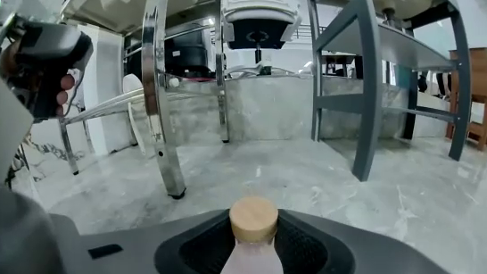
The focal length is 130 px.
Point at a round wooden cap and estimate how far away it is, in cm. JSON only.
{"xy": [253, 219], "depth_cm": 6.8}
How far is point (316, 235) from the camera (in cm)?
4.6
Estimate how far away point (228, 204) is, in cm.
24.6
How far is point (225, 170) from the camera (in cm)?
38.7
